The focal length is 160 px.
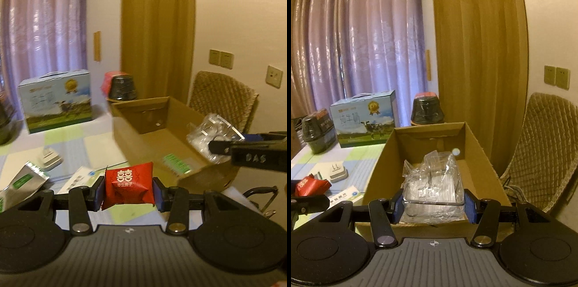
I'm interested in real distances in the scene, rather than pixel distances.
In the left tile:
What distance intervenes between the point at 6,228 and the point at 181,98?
3.706 feet

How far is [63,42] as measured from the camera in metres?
1.104

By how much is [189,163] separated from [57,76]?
20.83 inches

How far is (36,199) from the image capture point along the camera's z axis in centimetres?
7.7

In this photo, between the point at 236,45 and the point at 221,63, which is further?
the point at 221,63

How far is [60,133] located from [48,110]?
0.099 m

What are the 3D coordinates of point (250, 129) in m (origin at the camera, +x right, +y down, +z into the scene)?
(0.570, -0.070, 0.736)

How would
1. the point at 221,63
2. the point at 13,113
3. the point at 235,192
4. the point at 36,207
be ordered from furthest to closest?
1. the point at 221,63
2. the point at 13,113
3. the point at 235,192
4. the point at 36,207

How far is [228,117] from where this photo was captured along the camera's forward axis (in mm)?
772

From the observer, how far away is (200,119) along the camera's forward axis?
44.4 centimetres

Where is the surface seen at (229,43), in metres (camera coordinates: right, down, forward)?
(0.475, -0.525, 0.680)

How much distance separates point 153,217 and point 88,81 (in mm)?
498

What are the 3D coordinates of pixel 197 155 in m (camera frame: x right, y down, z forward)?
(0.167, 0.037, 0.495)

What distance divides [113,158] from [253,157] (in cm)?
39.2

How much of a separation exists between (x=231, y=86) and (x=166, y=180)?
0.704m

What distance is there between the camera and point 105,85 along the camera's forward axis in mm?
631

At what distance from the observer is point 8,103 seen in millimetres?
478

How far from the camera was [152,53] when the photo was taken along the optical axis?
792 millimetres

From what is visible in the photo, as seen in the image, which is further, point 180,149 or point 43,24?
point 43,24

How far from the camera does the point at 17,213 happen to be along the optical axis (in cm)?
5.5

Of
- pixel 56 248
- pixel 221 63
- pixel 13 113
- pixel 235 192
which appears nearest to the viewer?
pixel 56 248

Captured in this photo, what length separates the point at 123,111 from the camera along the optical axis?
49.9cm

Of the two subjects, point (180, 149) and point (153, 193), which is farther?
point (180, 149)
